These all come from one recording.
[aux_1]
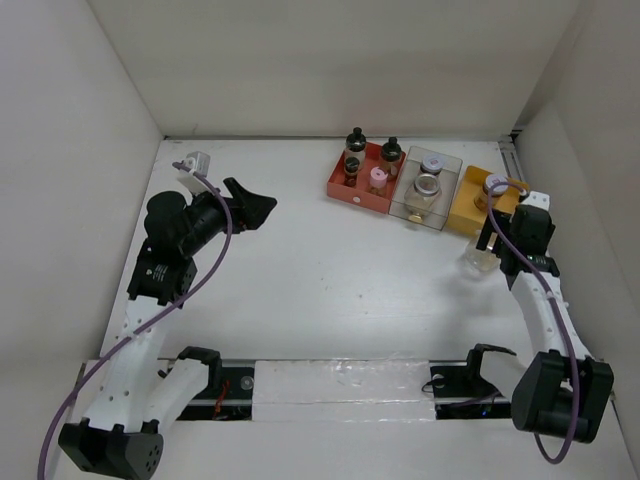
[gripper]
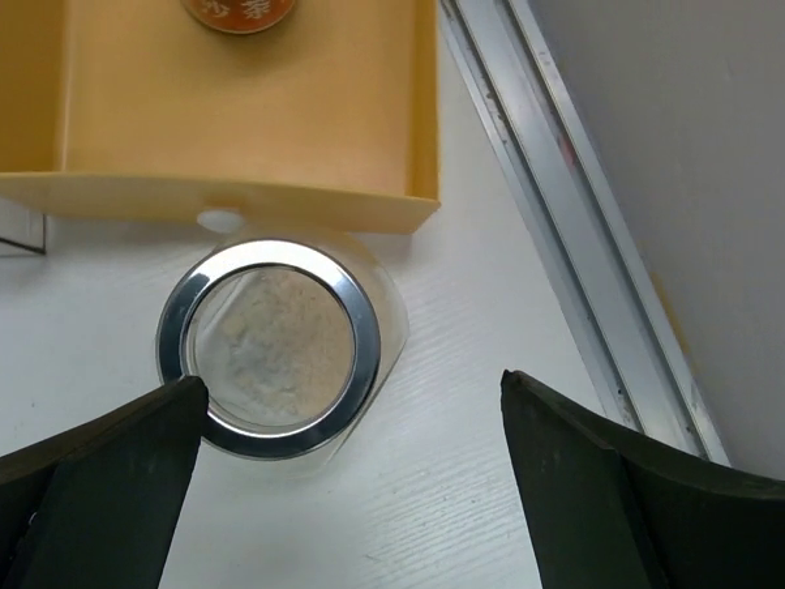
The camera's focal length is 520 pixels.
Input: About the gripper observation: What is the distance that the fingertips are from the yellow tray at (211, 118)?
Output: approximately 17.9cm
